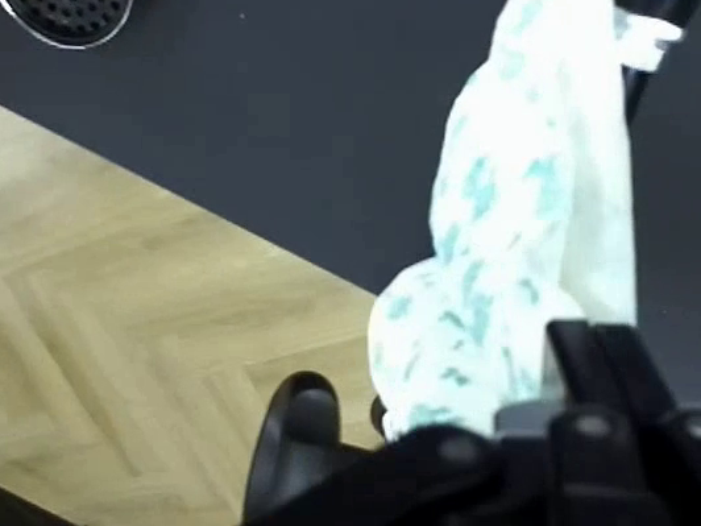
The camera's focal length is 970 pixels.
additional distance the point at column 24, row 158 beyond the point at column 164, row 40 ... 109.6 centimetres
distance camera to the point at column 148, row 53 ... 57.4 centimetres
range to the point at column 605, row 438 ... 12.2 centimetres
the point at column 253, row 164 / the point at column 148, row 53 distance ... 8.7 centimetres
